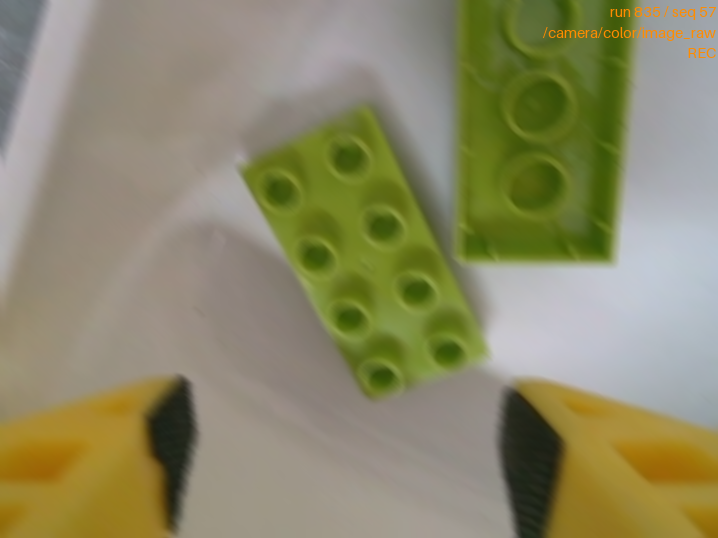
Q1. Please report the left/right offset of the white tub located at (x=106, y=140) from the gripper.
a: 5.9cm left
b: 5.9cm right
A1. a

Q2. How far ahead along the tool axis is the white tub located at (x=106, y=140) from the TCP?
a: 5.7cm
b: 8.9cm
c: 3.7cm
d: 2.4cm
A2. a

